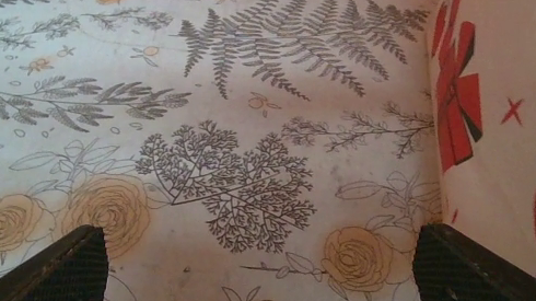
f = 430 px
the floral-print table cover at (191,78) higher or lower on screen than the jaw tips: Higher.
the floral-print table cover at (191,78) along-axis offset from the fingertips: 14 centimetres.
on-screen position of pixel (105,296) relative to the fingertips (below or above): Below.
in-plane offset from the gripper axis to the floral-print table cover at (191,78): Left by 4 centimetres, down by 2 centimetres.
